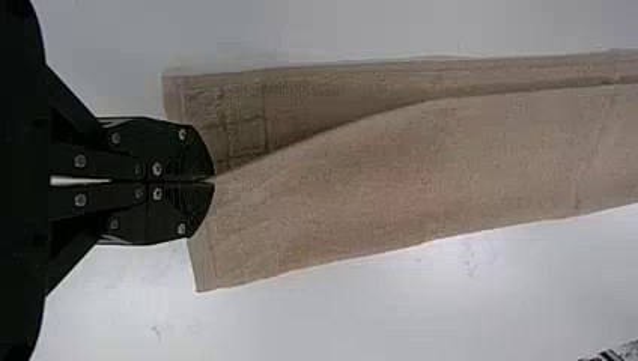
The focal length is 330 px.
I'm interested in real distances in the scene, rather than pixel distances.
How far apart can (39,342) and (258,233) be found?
207 mm

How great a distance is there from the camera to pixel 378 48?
0.818ft

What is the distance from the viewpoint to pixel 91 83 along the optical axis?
0.680 feet

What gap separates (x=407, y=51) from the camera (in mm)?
256

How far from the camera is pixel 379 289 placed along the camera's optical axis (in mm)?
364

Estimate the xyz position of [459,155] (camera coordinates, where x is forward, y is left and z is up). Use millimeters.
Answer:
(311, -130, 22)

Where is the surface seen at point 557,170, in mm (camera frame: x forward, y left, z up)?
(351, -253, 9)

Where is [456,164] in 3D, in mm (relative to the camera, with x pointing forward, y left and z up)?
(314, -128, 14)

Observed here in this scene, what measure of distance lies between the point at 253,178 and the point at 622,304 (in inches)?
25.75

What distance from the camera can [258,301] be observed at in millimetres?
323

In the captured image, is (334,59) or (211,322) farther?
(211,322)

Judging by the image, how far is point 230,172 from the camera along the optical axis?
248 millimetres

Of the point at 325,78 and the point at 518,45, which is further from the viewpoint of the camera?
the point at 518,45

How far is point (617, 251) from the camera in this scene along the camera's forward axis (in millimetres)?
468

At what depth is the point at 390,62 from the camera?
25.6cm

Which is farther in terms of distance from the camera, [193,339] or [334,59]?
[193,339]

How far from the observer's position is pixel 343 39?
239 millimetres

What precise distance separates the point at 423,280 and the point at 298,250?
0.166 meters

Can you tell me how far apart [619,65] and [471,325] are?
349mm

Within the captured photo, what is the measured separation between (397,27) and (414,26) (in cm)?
1.4

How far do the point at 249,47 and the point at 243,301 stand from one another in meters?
0.232

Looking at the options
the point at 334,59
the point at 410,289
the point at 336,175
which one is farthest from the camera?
the point at 410,289

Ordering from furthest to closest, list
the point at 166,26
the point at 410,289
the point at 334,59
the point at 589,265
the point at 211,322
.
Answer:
1. the point at 589,265
2. the point at 410,289
3. the point at 211,322
4. the point at 334,59
5. the point at 166,26
